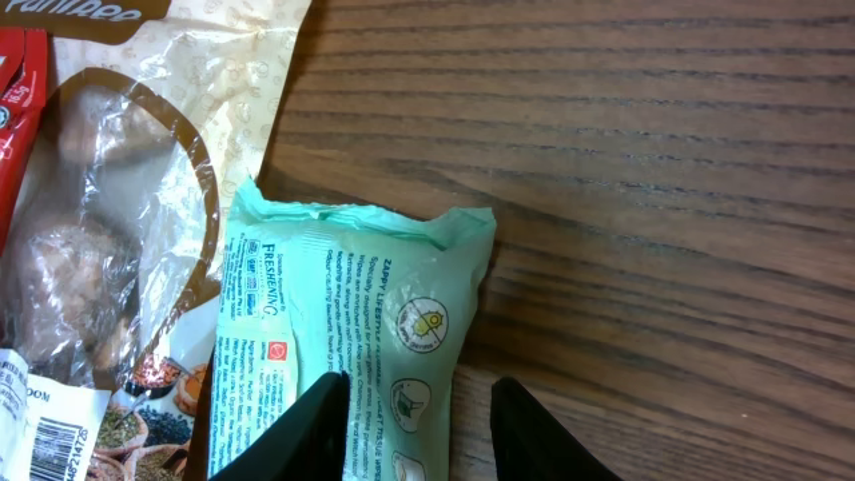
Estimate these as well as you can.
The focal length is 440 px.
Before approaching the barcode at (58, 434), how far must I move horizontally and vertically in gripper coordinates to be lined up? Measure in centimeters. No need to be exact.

left: 11 cm; down: 4 cm

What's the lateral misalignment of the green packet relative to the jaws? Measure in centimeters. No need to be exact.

left: 2 cm

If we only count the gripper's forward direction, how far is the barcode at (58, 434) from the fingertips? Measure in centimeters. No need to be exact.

2 cm

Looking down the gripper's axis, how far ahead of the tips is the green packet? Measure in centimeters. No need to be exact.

2 cm

